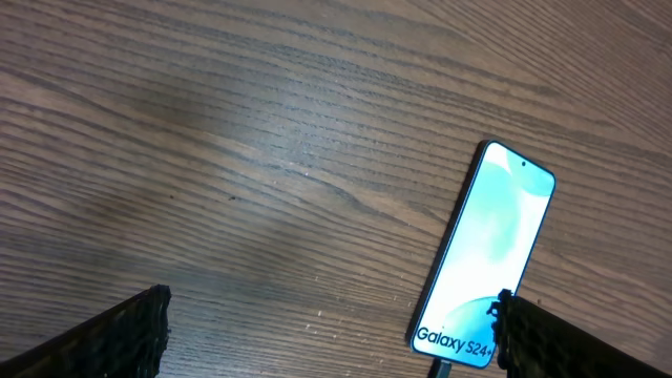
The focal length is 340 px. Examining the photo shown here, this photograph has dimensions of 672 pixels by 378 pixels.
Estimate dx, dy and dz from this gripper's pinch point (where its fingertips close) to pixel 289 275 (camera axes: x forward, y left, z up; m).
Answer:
(0.109, 0.028, -0.018)

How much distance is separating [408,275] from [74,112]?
0.697ft

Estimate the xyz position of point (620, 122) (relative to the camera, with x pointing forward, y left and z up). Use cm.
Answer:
(29.4, -24.7, 5.9)

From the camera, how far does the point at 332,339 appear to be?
21.7cm

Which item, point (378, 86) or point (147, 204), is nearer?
point (147, 204)

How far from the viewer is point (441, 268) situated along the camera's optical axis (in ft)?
0.767

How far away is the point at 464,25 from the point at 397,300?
0.194 meters

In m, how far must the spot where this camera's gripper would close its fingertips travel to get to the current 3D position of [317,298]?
0.122

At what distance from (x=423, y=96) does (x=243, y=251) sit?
15.1 centimetres

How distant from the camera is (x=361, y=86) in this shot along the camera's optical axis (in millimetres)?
211

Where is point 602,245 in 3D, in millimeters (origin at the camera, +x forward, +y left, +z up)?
(299, -235, -49)

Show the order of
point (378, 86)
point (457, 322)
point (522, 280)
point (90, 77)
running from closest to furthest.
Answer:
point (90, 77), point (378, 86), point (457, 322), point (522, 280)

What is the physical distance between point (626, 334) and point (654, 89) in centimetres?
22.9

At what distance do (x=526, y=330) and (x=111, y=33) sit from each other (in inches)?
8.24

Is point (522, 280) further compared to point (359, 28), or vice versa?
point (522, 280)

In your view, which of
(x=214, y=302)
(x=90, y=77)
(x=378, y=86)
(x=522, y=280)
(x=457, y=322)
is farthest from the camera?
(x=522, y=280)

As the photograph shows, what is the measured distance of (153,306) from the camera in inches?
3.50

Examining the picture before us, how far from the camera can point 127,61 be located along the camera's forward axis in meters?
0.168

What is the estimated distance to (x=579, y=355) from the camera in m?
0.066

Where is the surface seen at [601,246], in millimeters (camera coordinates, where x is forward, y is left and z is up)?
(298, -234, -50)

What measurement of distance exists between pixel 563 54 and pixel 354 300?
0.817 ft

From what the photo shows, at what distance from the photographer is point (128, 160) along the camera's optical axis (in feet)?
0.564

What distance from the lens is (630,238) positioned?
311 millimetres

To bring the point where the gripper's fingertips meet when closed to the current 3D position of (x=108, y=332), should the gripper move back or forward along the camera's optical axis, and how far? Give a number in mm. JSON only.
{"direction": "back", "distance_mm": 23}

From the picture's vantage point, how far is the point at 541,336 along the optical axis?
7.8cm

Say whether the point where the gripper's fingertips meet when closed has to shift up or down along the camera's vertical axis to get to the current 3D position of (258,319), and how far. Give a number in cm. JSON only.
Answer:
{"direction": "down", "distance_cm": 4.3}

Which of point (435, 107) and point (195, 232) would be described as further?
point (435, 107)
